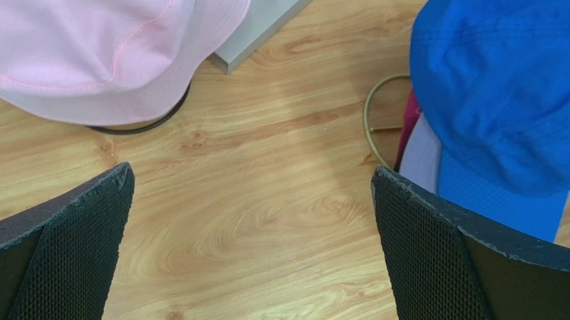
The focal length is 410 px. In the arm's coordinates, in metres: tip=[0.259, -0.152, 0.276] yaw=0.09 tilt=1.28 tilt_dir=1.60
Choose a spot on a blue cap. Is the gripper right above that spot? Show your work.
Blue cap: at (531, 39)
Spot straight below the gripper: (197, 247)
Error right in the image ~ 0.197 m
Error up in the image ~ 0.115 m
Image right, in the arm's axes = (cos(yaw), sin(yaw)) = (cos(0.09), sin(0.09)) = (0.996, 0.090)
Image up, in the arm's axes = (-sin(yaw), cos(yaw)) = (-0.090, 0.996)
Move = error right * image right + error up * image up = 0.197 * (0.996, 0.090) + 0.115 * (-0.090, 0.996) = (0.186, 0.132) m
New position = tip + move = (0.259, -0.152) + (0.186, 0.132) = (0.445, -0.020) m
Length of the move = sqrt(0.186**2 + 0.132**2) = 0.228 m
Lined up (within 0.02 m)? 0.228 >= 0.02, so no
